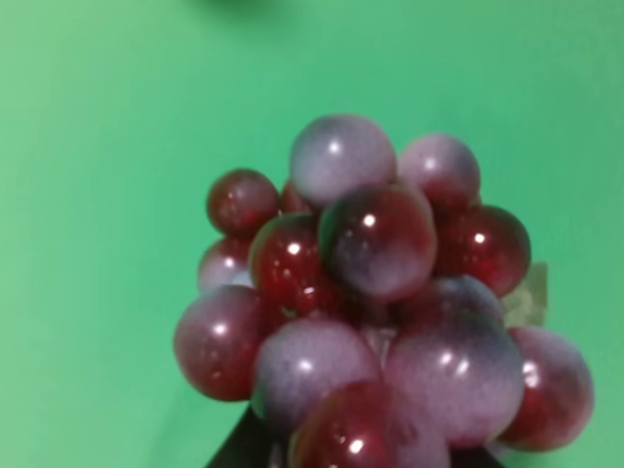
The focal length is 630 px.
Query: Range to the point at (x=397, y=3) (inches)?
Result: 12.9
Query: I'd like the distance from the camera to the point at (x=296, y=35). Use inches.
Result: 12.5
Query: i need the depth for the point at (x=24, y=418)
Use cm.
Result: 27.1
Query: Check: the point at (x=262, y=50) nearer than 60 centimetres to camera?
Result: Yes.
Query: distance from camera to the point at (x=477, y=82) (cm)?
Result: 32.6
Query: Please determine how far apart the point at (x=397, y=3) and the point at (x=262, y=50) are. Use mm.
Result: 76
